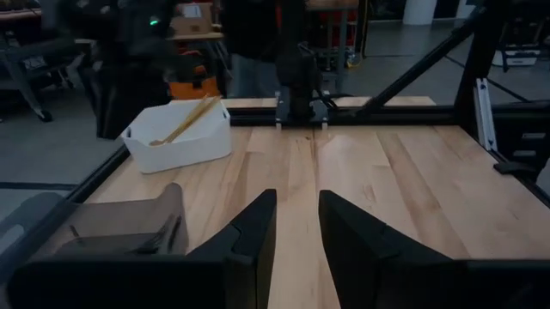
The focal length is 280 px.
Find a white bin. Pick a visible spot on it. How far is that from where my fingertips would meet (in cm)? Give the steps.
Where the fingertips would meet: at (302, 205), depth ≈ 11.0 cm
White bin: at (176, 145), depth ≈ 50.6 cm
Forward = object depth - fingertip depth = 50.6 - 11.0 = 39.6 cm
Right of the fingertips ≈ -19.2 cm
Down from the fingertips ≈ -4.0 cm
Distance = √(forward² + right² + down²) = √(39.6² + (-19.2)² + (-4.0)²) = 44.2 cm
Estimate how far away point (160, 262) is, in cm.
3.6
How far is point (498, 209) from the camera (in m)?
0.402
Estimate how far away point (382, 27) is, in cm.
536.3
